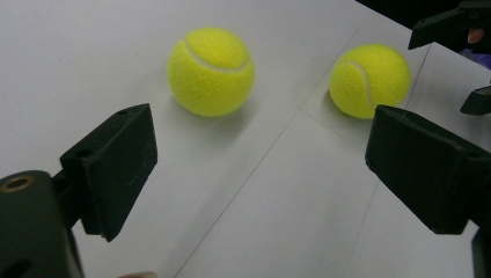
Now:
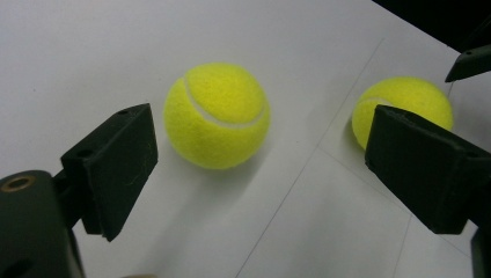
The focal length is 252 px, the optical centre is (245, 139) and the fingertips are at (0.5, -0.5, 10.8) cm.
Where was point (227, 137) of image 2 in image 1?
[218, 78]
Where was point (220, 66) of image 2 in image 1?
[212, 28]
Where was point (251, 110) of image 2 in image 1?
[237, 59]
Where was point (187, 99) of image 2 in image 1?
[185, 50]
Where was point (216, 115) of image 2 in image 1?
[209, 60]
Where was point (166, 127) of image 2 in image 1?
[169, 78]
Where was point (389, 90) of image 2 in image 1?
[358, 54]
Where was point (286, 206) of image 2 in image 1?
[272, 153]
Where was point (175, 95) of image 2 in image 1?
[176, 50]
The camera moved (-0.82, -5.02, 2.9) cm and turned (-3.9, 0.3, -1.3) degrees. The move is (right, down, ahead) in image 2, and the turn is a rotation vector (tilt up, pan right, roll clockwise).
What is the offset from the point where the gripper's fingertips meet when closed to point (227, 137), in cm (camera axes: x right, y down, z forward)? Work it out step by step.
Same point in image 1: (218, 78)
Lens distortion: small
Corrected for the turn = (218, 78) rotated by (3.9, -0.3, 1.3) degrees = (218, 59)
Disparity in y = 59 - 137 = -78 px
Pixels from centre = 59 - 139 = -80 px
Depth = (focal length * move down - pixels from centre * move ahead) / disparity = (252 * (-5.02) - (-80) * 2.9) / (-78) = (-1265.04 - (-232)) / (-78) = -1033.04 / (-78) = 13.2 cm
Right of the camera = (x - centre x) * depth / focal length = (227 - 245) * 13.2 / 252 = -0.9 cm
Down from the camera = (y - centre y) * depth / focal length = (137 - 139) * 13.2 / 252 = -0.1 cm
From the fingertips = (right, down, depth) - fingertips = (-0.9, -0.1, 13.2) - (0.5, -0.5, 10.8) = (-1.4, 0.4, 2.4) cm
Is that point where the fingertips would close? no
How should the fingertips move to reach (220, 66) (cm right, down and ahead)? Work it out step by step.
Same point in image 1: (212, 28)
Lens distortion: small
Corrected for the turn = (212, 28) rotated by (3.9, -0.3, 1.3) degrees = (212, 6)
Disparity in y = 6 - 66 = -60 px
Pixels from centre = 6 - 139 = -133 px
Depth = (focal length * move down - pixels from centre * move ahead) / disparity = (252 * (-5.02) - (-133) * 2.9) / (-60) = (-1265.04 - (-385.7)) / (-60) = -879.34 / (-60) = 14.7 cm
Right of the camera = (x - centre x) * depth / focal length = (220 - 245) * 14.7 / 252 = -1.5 cm
Down from the camera = (y - centre y) * depth / focal length = (66 - 139) * 14.7 / 252 = -4.3 cm
From the fingertips = (right, down, depth) - fingertips = (-1.5, -4.3, 14.7) - (0.5, -0.5, 10.8) = (-2.0, -3.8, 3.9) cm
Is that point where the fingertips would close? no
